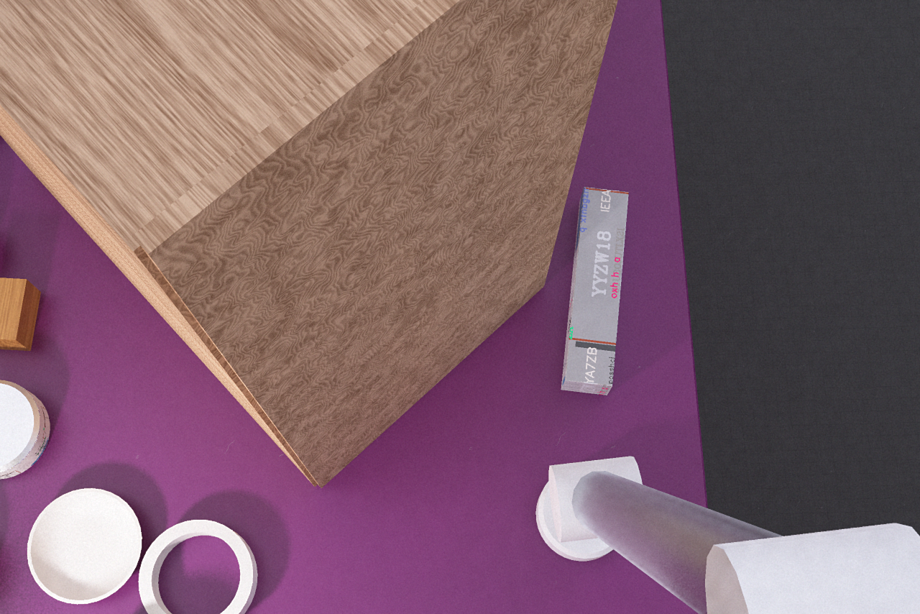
3D dist the spot at pixel (31, 181) to the bowl at (84, 546) (inches) ... 14.2
the bowl at (84, 546) z distance from camera (inches) ... 39.1
range to the box at (595, 292) (inches) ... 40.6
closer: the spot at pixel (679, 126) or the spot at pixel (98, 464) ... spot at pixel (98, 464)
depth at the spot at pixel (863, 105) (inches) ... 81.1
the spot at pixel (31, 181) depth (from camera) (inches) ... 43.3
direct distance the spot at pixel (81, 529)–the spot at pixel (863, 105) (inches) ... 63.5
the spot at pixel (690, 274) distance from lens (inches) ... 77.1
